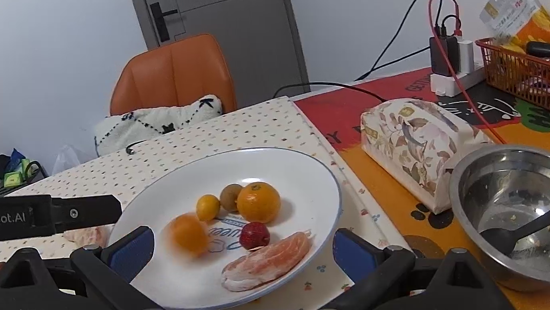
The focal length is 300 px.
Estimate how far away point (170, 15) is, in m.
1.561
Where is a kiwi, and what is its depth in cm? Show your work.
Position in the image: (229, 193)
Edge pixels: (226, 210), (232, 184)
Span in the image = √((232 − 226)² + (210 − 184)²) = 27 px
Real span ≈ 2.6 cm
Distance from the camera = focal length × real span / span in the image = 300 × 2.6 / 27 = 28.9 cm
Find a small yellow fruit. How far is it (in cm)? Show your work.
Position in the image: (207, 207)
Edge pixels: (208, 194), (208, 221)
Span in the image = 221 − 194 = 27 px
Real span ≈ 2.6 cm
Distance from the camera = focal length × real span / span in the image = 300 × 2.6 / 27 = 28.9 cm
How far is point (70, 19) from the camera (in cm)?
144.6
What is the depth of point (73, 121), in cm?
170.4
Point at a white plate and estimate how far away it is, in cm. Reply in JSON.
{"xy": [183, 285], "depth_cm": 22.6}
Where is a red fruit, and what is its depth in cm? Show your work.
Position in the image: (254, 236)
Edge pixels: (239, 239), (268, 231)
Span in the image = √((268 − 239)² + (239 − 231)²) = 30 px
Real span ≈ 2.4 cm
Distance from the camera = focal length × real span / span in the image = 300 × 2.4 / 30 = 24.0 cm
